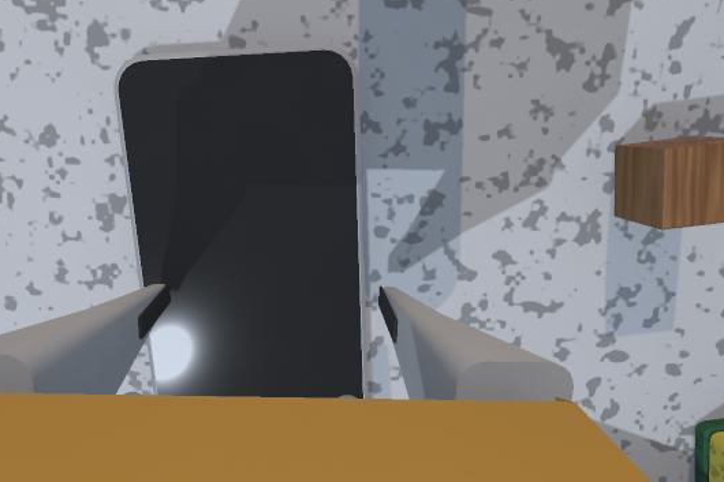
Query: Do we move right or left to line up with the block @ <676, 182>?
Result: right
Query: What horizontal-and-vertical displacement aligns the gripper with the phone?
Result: left 0.8 centimeters; up 2.5 centimeters
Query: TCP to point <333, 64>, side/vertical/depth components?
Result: right 1.9 centimeters; up 7.3 centimeters; forward 0.6 centimeters
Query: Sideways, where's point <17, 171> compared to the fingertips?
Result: left 8.8 centimeters
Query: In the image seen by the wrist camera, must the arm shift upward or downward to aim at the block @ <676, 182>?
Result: up
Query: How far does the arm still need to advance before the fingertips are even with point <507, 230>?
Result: about 1.4 centimeters
